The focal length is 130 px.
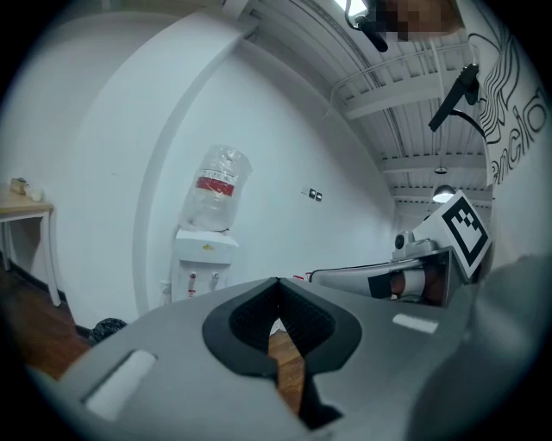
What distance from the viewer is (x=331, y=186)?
1.546m

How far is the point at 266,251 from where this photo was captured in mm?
1115

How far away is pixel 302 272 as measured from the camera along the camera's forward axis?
1.390 meters

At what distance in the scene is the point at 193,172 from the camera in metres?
0.742

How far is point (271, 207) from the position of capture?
1101 mm

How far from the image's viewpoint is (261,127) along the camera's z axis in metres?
0.974

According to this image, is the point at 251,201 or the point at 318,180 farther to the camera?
the point at 318,180

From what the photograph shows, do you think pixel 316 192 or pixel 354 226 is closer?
pixel 316 192

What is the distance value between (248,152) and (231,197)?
515mm

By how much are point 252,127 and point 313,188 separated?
0.849m

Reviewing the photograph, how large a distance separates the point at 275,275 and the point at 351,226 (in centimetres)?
147.8

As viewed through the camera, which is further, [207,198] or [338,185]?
[338,185]

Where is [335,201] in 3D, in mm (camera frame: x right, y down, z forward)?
(758, -216, 1609)

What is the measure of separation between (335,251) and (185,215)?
179.9 centimetres

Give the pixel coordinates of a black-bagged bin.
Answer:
(108, 329)

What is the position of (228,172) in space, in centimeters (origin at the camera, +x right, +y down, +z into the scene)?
(-23.7, -22.7, 60.3)

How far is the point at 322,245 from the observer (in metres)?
1.537

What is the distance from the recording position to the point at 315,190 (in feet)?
4.542
